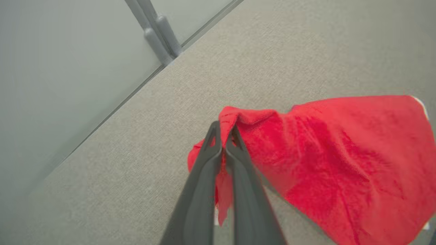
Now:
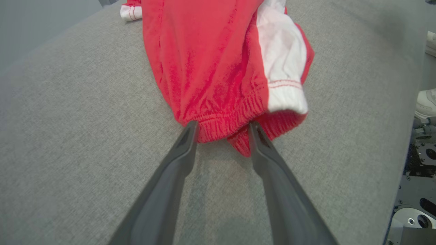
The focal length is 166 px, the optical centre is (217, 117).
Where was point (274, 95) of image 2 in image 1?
out of view
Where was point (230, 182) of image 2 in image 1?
out of view
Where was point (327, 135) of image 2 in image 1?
out of view
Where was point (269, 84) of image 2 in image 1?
out of view
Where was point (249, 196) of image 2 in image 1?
out of view
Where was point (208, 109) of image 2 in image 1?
out of view
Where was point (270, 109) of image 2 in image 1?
out of view
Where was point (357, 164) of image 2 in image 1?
out of view
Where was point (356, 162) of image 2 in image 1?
out of view
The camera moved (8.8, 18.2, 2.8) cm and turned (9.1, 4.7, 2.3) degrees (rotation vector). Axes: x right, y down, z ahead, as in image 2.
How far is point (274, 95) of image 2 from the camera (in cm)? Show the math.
In image 1: out of view, so can't triangulate
Depth ≈ 9.0 cm
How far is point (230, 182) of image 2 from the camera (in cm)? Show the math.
In image 1: out of view, so can't triangulate
Depth ≈ 12.6 cm
